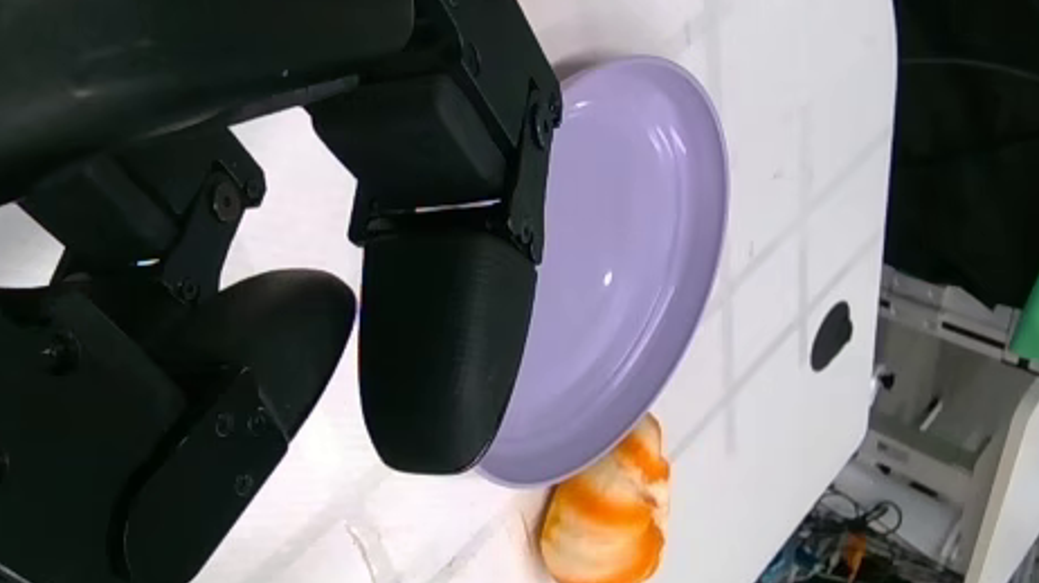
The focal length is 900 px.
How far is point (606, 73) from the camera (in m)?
0.379
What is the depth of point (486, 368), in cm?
13.2
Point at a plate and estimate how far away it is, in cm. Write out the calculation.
Pixel: (637, 190)
Edge pixels: (575, 471), (665, 62)
Span in pixels = √((665 - 575)² + (471 - 62)²) = 419 px
Physical span ≈ 20.3 cm
Distance from the camera = focal length × physical span / span in pixels = 900 × 20.3 / 419 = 43.6 cm
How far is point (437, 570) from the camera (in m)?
0.442
